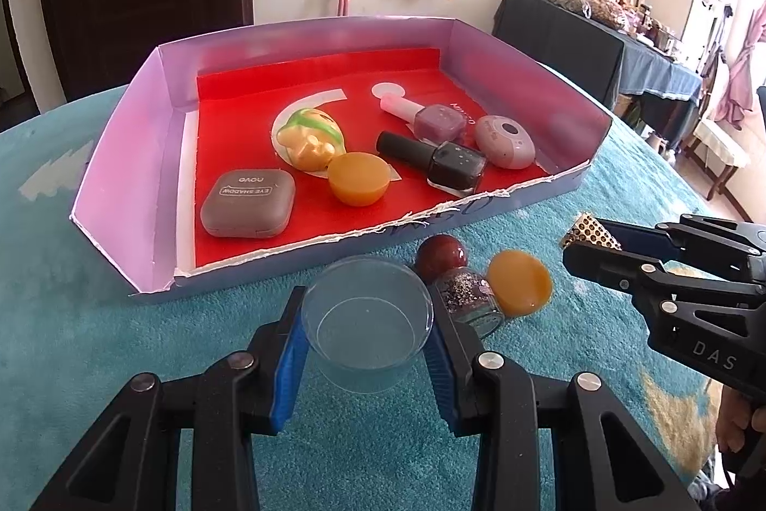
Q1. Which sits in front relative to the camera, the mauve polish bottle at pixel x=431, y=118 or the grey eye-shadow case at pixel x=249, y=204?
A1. the grey eye-shadow case

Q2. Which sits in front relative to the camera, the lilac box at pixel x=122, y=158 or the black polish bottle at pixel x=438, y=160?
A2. the lilac box

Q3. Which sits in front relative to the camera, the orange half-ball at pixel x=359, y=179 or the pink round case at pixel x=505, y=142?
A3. the orange half-ball

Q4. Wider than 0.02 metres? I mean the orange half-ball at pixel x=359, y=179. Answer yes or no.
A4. yes

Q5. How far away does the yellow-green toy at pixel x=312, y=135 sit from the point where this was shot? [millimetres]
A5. ~195 millimetres

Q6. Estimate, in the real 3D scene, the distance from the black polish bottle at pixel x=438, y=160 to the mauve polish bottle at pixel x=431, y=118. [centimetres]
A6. ~5.2 centimetres

